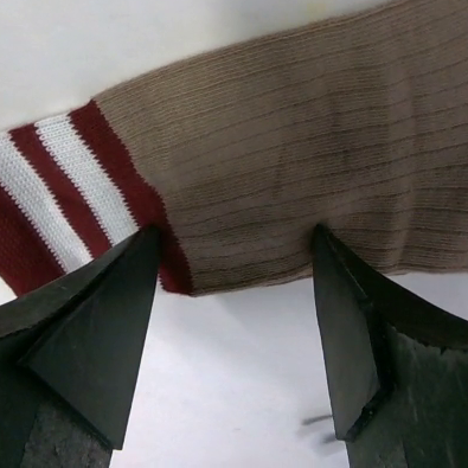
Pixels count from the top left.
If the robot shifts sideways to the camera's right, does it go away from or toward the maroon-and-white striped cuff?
away from

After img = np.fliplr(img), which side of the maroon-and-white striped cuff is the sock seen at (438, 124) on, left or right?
left

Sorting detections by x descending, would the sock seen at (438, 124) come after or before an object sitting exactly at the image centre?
before

